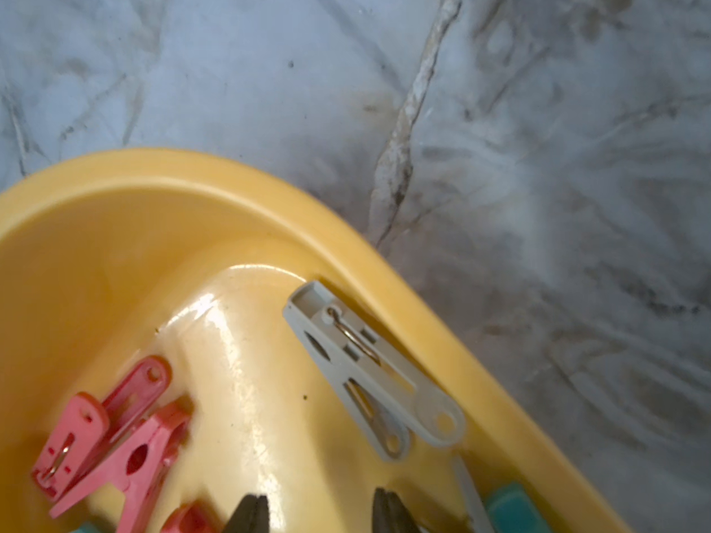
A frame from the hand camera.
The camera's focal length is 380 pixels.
**Question:** Horizontally in the camera view, the space between the grey clothespin near (369, 375) and the red clothespin near (90, 424) lies on which side of the grey clothespin near (369, 375), right or left?
A: left
B: right
**Answer:** A

**Question:** If something were placed exactly halfway between the red clothespin near (90, 424) and the grey clothespin near (369, 375), would it appear to the right of the red clothespin near (90, 424)?
A: no
B: yes
**Answer:** B

